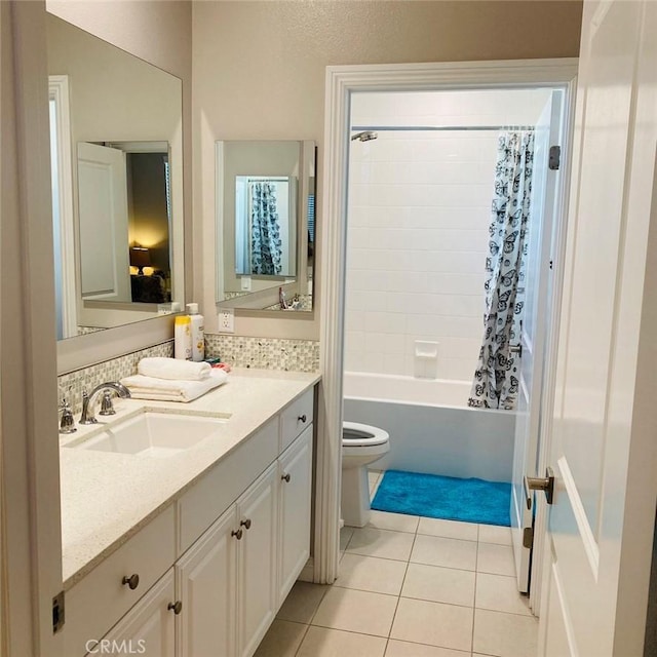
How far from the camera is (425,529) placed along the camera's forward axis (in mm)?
3430

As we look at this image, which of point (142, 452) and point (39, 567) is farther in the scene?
point (142, 452)

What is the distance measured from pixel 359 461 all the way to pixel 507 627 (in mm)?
1047

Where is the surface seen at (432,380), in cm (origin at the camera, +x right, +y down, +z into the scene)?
(73, 36, 463)

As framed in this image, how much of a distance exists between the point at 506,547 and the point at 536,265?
1409 mm

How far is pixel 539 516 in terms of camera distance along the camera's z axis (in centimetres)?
268

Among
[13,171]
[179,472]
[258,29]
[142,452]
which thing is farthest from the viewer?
[258,29]

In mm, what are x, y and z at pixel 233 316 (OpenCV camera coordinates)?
(-411, -51, 2855)

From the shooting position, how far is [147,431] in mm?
2166

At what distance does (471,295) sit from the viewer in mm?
4535

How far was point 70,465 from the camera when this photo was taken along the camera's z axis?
1.63 meters

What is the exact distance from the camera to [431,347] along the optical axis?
15.2ft

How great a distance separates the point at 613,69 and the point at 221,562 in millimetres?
1513

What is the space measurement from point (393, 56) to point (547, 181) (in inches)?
31.2

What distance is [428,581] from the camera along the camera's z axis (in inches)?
114

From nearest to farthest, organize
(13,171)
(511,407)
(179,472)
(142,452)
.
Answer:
(13,171) → (179,472) → (142,452) → (511,407)

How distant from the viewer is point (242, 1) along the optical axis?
2.64 m

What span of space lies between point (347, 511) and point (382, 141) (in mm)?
2538

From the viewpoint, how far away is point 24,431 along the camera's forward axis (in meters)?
0.82

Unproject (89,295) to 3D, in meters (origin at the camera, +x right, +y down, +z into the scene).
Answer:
(-0.80, -0.11, 2.21)

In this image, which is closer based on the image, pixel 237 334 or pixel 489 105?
pixel 237 334

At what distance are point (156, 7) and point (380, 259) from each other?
253cm

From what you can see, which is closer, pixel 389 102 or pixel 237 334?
pixel 237 334
